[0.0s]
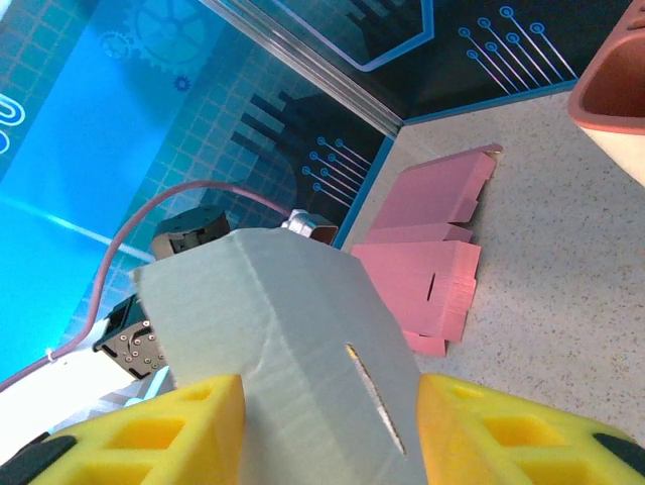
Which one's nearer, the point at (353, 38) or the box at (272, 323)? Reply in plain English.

In this photo, of the point at (353, 38) and the box at (272, 323), the one closer to the camera is the box at (272, 323).

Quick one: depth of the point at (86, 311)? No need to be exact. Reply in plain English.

The point at (86, 311) is at a depth of 733 mm.

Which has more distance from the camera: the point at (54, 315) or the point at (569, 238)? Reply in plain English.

Out of the point at (569, 238) and the point at (54, 315), the one further from the camera is the point at (54, 315).

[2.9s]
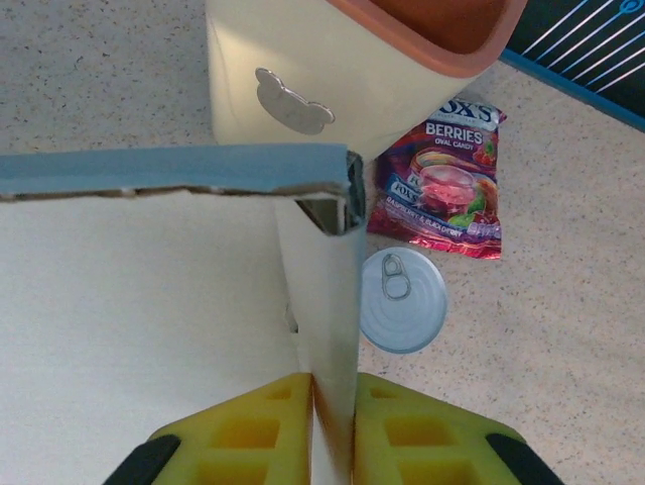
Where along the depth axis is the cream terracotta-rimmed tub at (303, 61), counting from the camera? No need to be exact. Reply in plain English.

The distance from the camera to the cream terracotta-rimmed tub at (303, 61) is 175 mm.

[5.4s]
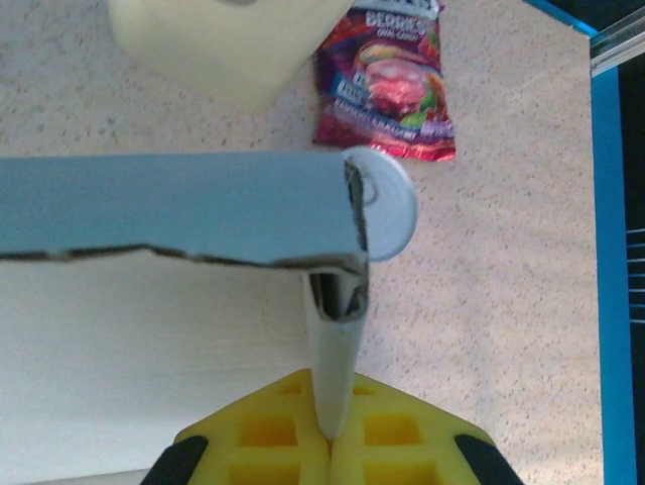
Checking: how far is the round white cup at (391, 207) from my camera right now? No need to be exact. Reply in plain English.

The depth at the round white cup at (391, 207) is 260 mm.

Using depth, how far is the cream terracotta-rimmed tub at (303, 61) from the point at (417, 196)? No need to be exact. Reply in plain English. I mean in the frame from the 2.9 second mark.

A string stretched from the cream terracotta-rimmed tub at (303, 61) to the point at (417, 196) would measure 190 mm.

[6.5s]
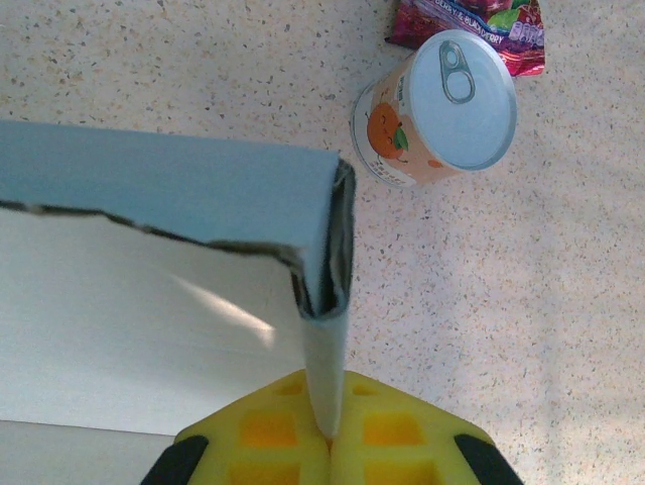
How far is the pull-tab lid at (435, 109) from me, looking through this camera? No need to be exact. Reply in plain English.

From where the picture was taken, the pull-tab lid at (435, 109) is about 203 mm away.

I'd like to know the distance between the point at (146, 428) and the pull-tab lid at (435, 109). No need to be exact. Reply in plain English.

From the point at (146, 428) to the pull-tab lid at (435, 109) it is 207 mm.

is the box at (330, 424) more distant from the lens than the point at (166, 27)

no

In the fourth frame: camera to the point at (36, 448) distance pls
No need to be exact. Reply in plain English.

Measured from the camera, the point at (36, 448) is 167 mm away.

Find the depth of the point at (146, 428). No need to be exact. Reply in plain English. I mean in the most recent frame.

Along the camera's viewing axis, the point at (146, 428) is 177 mm out.

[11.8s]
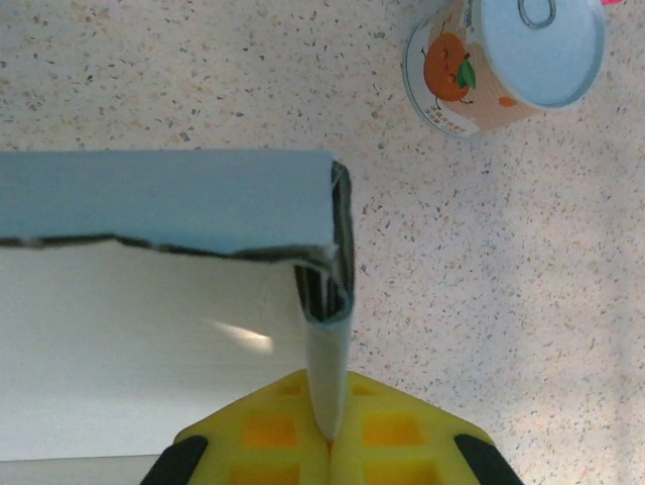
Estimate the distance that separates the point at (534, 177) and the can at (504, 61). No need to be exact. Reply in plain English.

The distance of the point at (534, 177) from the can at (504, 61) is about 112 mm.

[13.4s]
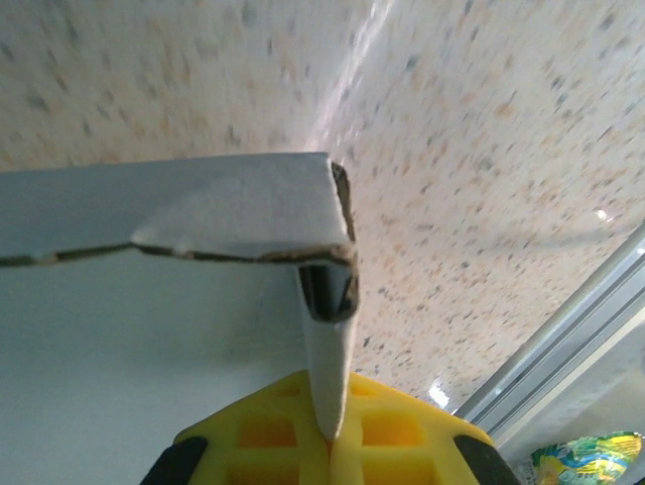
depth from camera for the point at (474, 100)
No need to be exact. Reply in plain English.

The point at (474, 100) appears at a camera distance of 106 mm.

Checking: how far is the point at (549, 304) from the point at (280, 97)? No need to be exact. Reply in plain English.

In the real scene, the point at (549, 304) and the point at (280, 97) are separated by 163 mm, point to point.

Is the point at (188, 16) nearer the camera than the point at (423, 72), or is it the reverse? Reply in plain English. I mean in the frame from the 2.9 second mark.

Of the point at (188, 16) and the point at (423, 72), nearest the camera position is the point at (423, 72).

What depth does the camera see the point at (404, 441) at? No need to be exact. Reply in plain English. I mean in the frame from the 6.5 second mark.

The depth of the point at (404, 441) is 70 mm.

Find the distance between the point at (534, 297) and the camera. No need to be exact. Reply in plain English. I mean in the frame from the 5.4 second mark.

The depth at the point at (534, 297) is 398 mm.

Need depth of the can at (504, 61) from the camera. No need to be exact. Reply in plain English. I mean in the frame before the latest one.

From where the picture was taken, the can at (504, 61) is about 171 mm away.

